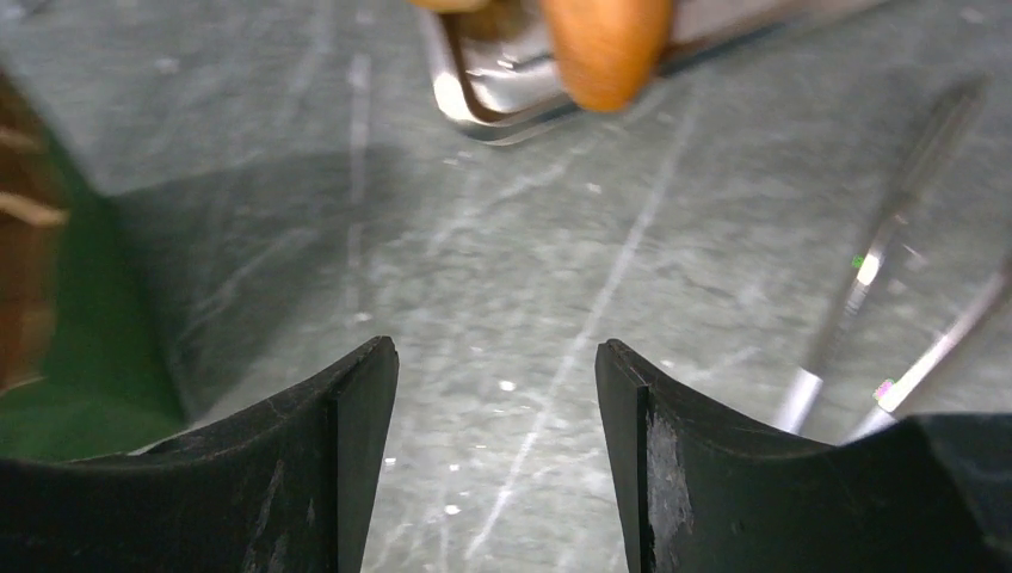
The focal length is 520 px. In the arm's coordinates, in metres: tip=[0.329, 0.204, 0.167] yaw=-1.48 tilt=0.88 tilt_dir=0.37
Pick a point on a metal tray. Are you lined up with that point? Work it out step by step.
Metal tray: at (504, 102)
Where the gripper would land if lowered vertically: (596, 307)
Offset right in the image ~ -0.056 m
Offset up in the image ~ 0.124 m
Image right, in the arm's axes = (cos(yaw), sin(yaw)) = (cos(-1.48), sin(-1.48)) = (0.091, -0.996)
Image up, in the arm's axes = (-sin(yaw), cos(yaw)) = (0.996, 0.091)
Move = offset right * image right + offset up * image up = -0.056 * (0.091, -0.996) + 0.124 * (0.996, 0.091) = (0.118, 0.067) m
Target = tip + move = (0.329, 0.204) + (0.118, 0.067) = (0.447, 0.271) m
Length of the move = sqrt(0.118**2 + 0.067**2) = 0.136 m
Lined up (within 0.02 m)? 0.136 >= 0.02, so no
